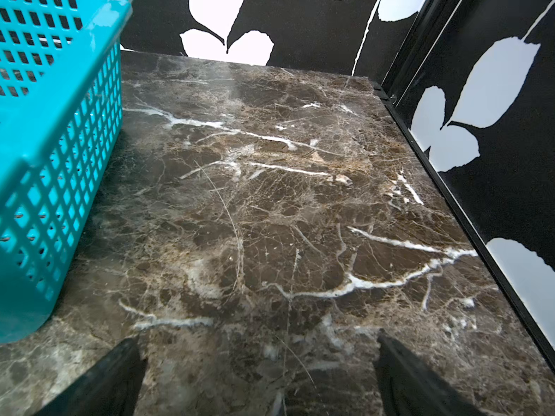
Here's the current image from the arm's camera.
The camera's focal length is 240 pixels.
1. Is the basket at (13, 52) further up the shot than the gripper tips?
Yes.
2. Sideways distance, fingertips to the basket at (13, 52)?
Left by 208 mm.
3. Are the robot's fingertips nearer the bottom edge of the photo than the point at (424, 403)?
No.
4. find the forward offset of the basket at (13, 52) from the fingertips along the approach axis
Roughly 173 mm.
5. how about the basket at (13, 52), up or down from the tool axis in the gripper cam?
Up.
